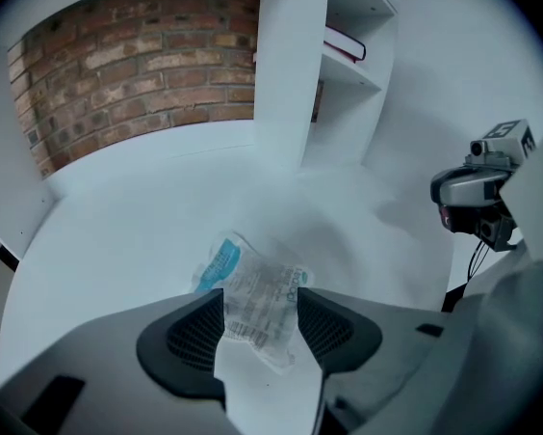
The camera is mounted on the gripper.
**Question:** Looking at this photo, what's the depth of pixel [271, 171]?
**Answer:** 30.4 centimeters.

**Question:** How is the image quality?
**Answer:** The picture is a bit soft and hazy, with a cool tint and dark corners.

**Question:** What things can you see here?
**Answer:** Clear plastic packet, gripper fingers, white table, shelf, brick wall, another robotic device

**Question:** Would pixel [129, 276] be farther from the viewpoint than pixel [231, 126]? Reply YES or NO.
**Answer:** NO.

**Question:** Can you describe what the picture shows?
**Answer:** A gripper's two dark-tipped fingers point towards a crumpled clear plastic packet on a white surface, with a white shelf and a brick wall behind and another robotic device on the right.

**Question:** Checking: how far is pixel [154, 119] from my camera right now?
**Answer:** 30.3 centimeters.

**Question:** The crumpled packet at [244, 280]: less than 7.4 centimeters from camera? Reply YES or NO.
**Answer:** NO.

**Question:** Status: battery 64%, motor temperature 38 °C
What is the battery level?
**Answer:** 64%

